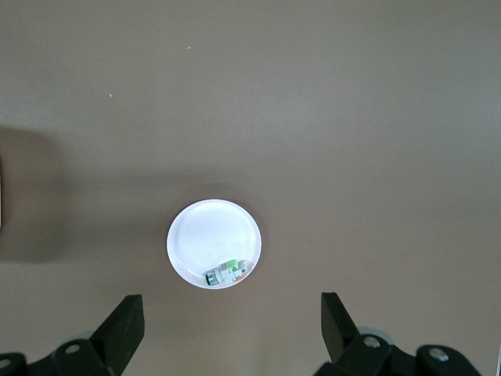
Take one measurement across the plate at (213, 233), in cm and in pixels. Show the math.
Real span: about 18.5 cm
Opposite edges: (167, 244), (261, 244)
Span in the image = 261 - 167 = 94 px
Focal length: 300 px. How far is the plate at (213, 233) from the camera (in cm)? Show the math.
Depth = focal length * real span / span in the image = 300 * 18.5 / 94 = 59.0 cm
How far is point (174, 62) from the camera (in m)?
0.551
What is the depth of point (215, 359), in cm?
65.6
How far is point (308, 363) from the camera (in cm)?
67.6
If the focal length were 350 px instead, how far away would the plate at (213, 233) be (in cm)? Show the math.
Depth = focal length * real span / span in the image = 350 * 18.5 / 94 = 68.9 cm
